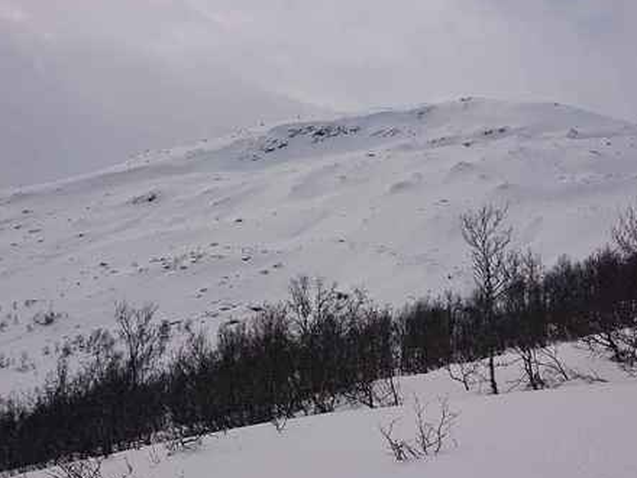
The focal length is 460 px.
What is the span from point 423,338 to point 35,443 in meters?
20.6

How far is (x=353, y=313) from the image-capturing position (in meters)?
28.5

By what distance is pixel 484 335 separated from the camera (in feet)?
76.6

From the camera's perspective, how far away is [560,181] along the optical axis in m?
49.0

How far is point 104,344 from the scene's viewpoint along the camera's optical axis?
28.5 metres

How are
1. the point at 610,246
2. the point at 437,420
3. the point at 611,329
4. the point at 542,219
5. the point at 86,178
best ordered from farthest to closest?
the point at 86,178, the point at 542,219, the point at 610,246, the point at 611,329, the point at 437,420

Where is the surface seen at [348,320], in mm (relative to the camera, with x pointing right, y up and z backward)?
(1878, -5060, -28741)

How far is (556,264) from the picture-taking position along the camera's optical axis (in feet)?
109

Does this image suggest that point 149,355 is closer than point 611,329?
No

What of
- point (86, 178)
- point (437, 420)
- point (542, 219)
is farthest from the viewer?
point (86, 178)

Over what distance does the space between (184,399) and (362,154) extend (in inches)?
2127

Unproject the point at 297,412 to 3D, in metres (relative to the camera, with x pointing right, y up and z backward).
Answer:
(-0.80, -6.76, -18.28)

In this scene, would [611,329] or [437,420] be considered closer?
[437,420]

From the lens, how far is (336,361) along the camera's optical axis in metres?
22.1

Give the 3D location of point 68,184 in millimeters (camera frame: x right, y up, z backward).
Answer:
(-36567, 8030, -68525)

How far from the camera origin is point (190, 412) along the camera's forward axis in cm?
1747

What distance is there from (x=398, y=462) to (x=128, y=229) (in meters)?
51.7

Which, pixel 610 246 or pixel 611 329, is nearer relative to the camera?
pixel 611 329

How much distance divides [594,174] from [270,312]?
137 feet

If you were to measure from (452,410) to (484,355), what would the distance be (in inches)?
638

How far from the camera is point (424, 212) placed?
44.7m

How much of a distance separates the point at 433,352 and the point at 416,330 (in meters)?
1.75

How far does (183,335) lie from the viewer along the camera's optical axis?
29544 millimetres
